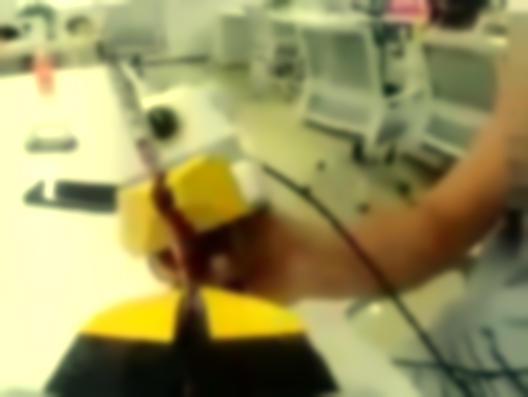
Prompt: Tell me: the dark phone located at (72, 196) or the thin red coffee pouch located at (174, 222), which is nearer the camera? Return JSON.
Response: {"result": "thin red coffee pouch"}

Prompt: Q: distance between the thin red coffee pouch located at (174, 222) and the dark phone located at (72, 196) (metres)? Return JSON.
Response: {"result_m": 0.540}

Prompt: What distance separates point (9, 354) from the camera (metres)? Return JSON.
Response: {"result_m": 0.332}

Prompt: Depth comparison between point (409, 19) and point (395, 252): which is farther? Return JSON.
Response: {"result": "point (409, 19)"}

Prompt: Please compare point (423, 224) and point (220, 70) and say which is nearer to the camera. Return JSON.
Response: {"result": "point (423, 224)"}

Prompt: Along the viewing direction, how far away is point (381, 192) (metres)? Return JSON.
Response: {"result_m": 2.162}

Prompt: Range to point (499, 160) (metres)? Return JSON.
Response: {"result_m": 0.351}

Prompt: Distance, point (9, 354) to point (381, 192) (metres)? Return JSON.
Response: {"result_m": 2.025}

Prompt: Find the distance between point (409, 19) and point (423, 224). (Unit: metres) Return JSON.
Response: {"result_m": 2.610}

